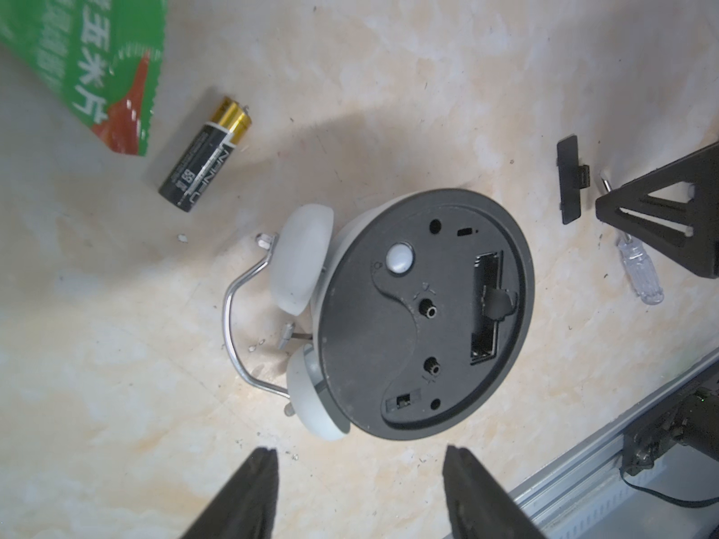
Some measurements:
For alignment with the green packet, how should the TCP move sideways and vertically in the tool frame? Approximately 71 millimeters to the left and 106 millimeters up.
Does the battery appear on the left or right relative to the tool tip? Hmm, left.
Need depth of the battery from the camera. That's 126 millimeters.
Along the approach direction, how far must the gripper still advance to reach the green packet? About 38 millimeters.
